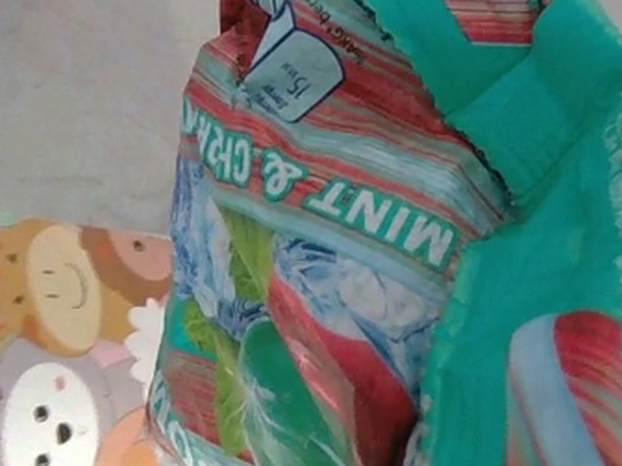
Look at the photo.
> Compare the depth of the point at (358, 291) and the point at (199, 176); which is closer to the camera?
the point at (358, 291)
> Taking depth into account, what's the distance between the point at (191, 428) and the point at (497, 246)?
about 6.7 centimeters
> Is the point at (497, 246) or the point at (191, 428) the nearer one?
the point at (497, 246)
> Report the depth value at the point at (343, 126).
about 8.4 centimeters
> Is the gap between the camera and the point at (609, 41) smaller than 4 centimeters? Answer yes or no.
no
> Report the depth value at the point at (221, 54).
about 10.0 centimeters
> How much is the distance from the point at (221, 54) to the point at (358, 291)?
about 4.2 centimeters
